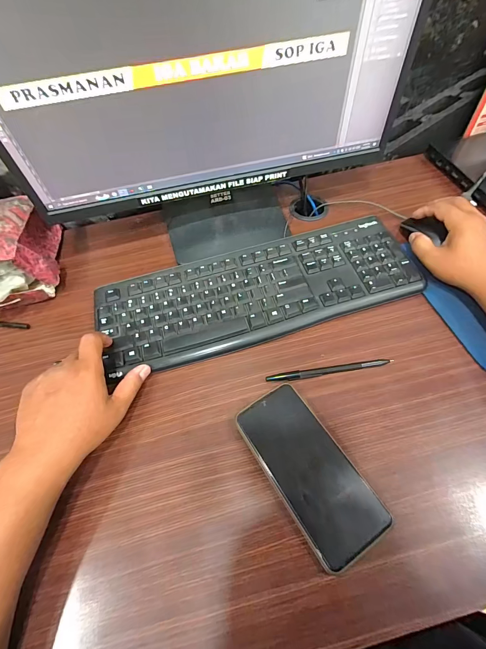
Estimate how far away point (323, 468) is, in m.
0.303
